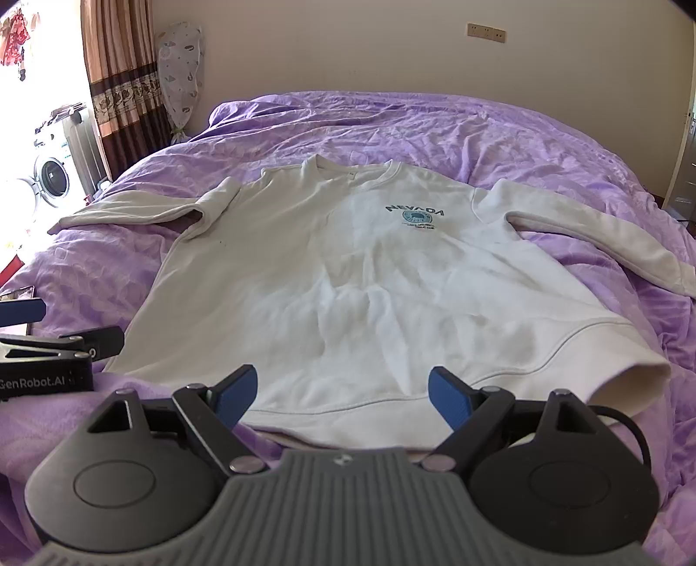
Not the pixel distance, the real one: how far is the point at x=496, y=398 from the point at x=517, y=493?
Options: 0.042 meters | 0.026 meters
0.042 meters
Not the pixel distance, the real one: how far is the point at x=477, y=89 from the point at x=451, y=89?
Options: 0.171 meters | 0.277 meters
0.171 meters
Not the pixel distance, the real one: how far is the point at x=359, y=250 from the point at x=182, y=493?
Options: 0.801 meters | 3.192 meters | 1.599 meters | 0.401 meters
0.401 meters
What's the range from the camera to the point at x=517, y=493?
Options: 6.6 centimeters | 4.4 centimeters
4.4 centimeters
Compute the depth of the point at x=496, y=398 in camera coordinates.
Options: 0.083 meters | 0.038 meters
0.083 meters
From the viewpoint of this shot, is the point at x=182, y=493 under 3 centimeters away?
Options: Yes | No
No
